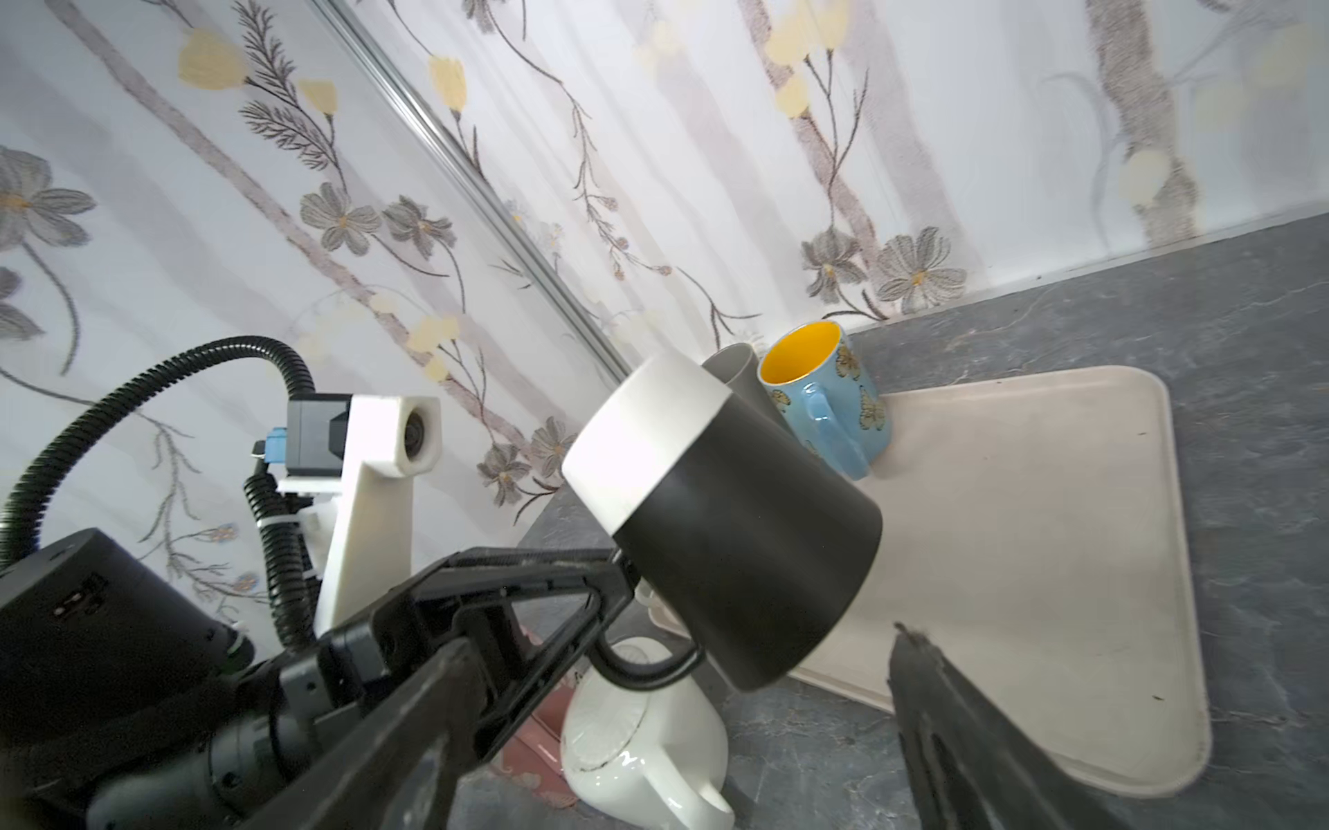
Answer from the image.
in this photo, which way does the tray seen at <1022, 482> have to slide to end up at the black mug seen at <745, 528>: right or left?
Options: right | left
left
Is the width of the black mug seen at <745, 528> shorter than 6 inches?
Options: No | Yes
Yes
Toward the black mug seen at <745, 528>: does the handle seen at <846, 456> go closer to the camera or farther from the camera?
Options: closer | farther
closer
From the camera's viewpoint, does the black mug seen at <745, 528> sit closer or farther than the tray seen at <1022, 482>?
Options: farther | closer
closer
